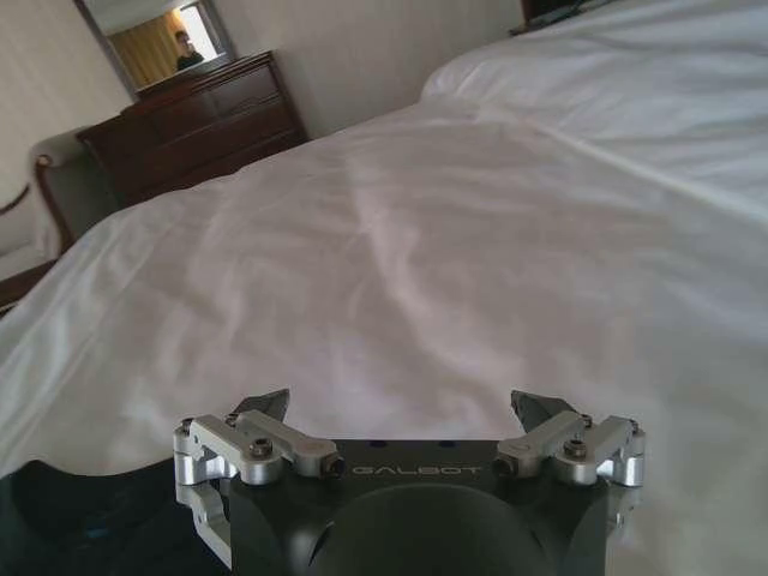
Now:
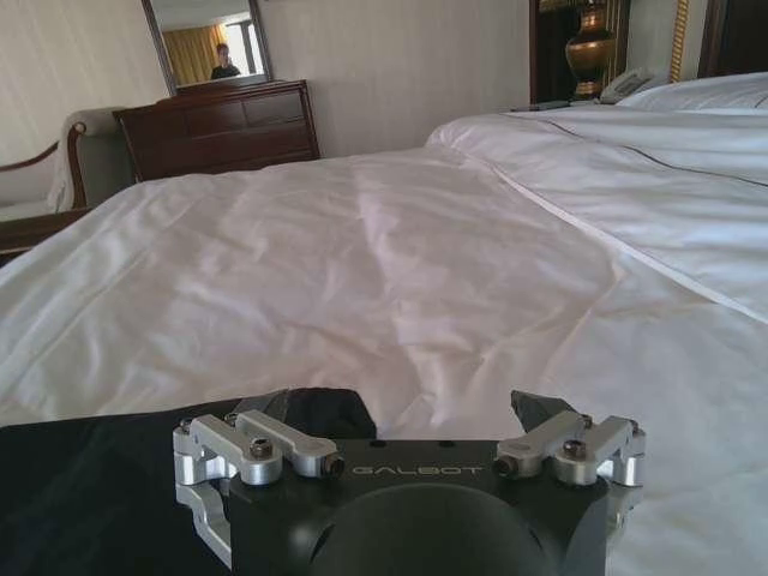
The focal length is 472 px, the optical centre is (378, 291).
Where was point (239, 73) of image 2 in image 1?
[203, 59]
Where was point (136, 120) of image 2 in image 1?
[101, 138]
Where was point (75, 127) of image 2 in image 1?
[38, 162]
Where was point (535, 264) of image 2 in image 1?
[669, 289]
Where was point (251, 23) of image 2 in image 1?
[198, 0]
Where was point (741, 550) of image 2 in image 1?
out of view
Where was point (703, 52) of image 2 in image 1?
out of view
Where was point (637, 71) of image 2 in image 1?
out of view
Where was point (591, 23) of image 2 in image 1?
out of view
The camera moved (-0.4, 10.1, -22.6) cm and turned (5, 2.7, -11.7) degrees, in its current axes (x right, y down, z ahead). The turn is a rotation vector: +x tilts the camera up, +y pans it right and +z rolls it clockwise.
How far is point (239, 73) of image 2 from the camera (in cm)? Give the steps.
In image 1: (203, 59)
Lens distortion: small
Without the rotation = (203, 59) rotated by (-5, -2.7, 11.7) degrees = (231, 73)
Shift in x = 231 - 239 = -8 px, too small to triangulate
Depth by eye ≈ 317.1 cm
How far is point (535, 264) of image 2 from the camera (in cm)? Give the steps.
In image 1: (669, 289)
Lens distortion: small
Without the rotation = (669, 289) rotated by (-5, -2.7, 11.7) degrees = (632, 385)
Shift in y = 385 - 264 = 121 px
Pixels from centre = 385 - 291 = 94 px
Depth = (focal length × move down - pixels from centre × move ahead) / shift = (472 × 10.1 - 94 × (-22.6)) / 121 = (4767.2 - (-2124.4)) / 121 = 6891.6 / 121 = 57.0 cm
